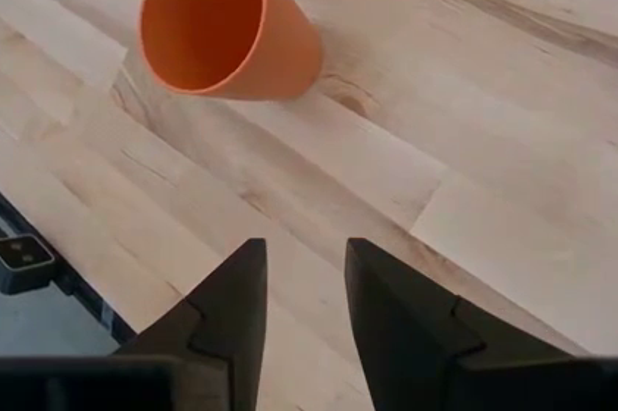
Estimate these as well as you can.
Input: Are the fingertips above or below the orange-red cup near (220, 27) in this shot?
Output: The fingertips appear below the orange-red cup near (220, 27) in the shot.
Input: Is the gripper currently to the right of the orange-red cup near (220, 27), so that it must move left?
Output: yes
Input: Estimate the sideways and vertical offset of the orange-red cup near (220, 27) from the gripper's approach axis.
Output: It's 39 millimetres left and 38 millimetres up in the gripper's frame.
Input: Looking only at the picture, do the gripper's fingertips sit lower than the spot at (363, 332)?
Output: No.
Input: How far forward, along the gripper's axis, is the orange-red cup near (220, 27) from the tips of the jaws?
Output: About 219 millimetres along the axis.
